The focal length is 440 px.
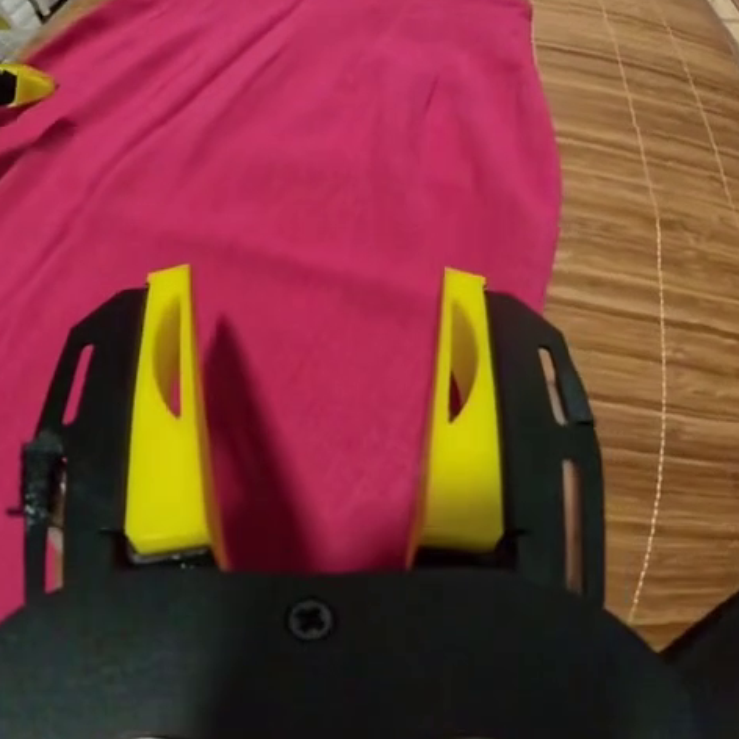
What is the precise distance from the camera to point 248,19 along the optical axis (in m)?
0.33

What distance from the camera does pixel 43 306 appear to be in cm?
25.3

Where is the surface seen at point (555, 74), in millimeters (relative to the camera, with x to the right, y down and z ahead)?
(171, -244, 306)

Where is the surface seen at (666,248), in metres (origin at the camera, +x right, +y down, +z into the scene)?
(0.205, -0.073, 0.256)

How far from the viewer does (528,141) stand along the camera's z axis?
0.895ft

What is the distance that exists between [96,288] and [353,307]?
0.583ft

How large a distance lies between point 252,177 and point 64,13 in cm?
55.1

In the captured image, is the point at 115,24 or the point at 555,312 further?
the point at 115,24

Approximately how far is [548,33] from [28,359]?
0.53m

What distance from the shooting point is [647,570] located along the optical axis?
20.8 centimetres

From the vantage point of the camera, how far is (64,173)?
11.27 inches

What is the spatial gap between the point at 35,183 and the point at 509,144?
0.40 m

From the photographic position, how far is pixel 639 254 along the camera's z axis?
25.6cm

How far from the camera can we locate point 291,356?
24.2 cm

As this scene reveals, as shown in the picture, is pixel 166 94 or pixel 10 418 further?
pixel 166 94

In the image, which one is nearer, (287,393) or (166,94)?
(287,393)

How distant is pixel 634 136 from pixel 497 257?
18.1 centimetres

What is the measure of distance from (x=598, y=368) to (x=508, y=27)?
0.30 m

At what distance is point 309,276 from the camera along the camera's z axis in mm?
255

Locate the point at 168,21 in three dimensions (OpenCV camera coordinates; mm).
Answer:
(-215, -378, 343)

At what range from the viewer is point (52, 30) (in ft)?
1.26
